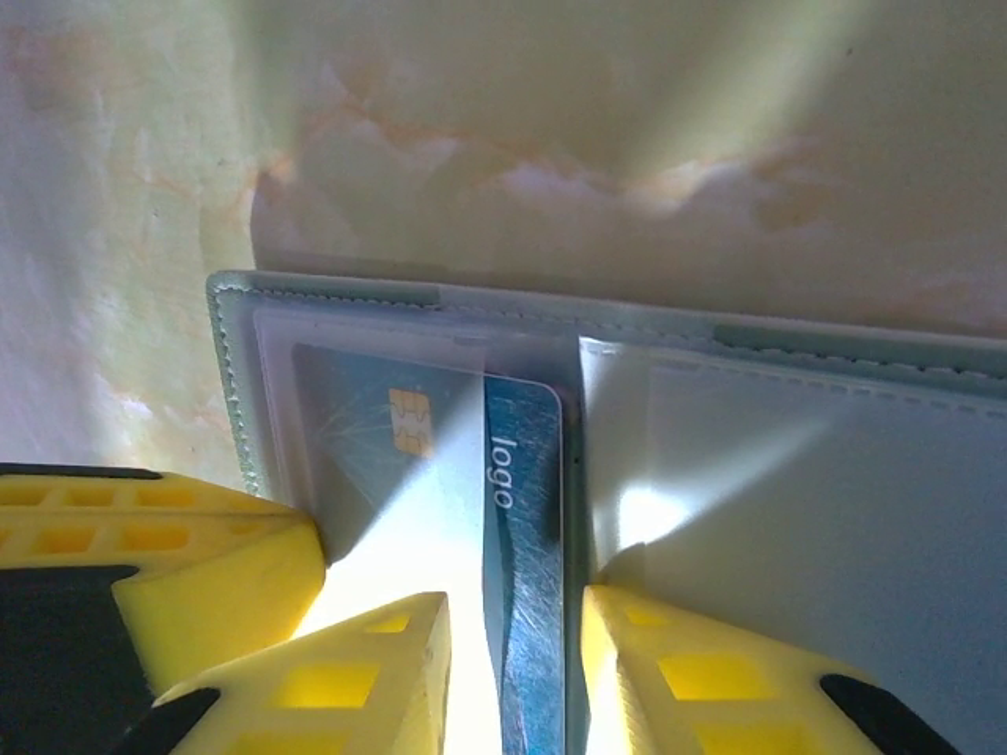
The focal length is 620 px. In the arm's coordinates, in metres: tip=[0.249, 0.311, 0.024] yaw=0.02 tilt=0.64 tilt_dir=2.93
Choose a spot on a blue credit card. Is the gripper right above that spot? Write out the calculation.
Blue credit card: pixel (523, 474)
Spot straight below the gripper: (528, 610)
Gap right in the picture ≈ 0.000 m
Gap up in the picture ≈ 0.024 m
Picture right, in the arm's axes = (cos(yaw), sin(yaw)) = (cos(0.02), sin(0.02)) = (1.000, 0.020)
Picture up, in the arm's axes = (-sin(yaw), cos(yaw)) = (-0.020, 1.000)
Move = gap right * picture right + gap up * picture up = 0.000 * (1.000, 0.020) + 0.024 * (-0.020, 1.000) = (0.000, 0.024) m
Goal = tip + move = (0.249, 0.311) + (0.000, 0.024) = (0.249, 0.335) m
Length of the move = sqrt(0.000^2 + 0.024^2) = 0.024 m
Lined up (within 0.02 m)? 0.024 >= 0.02, so no
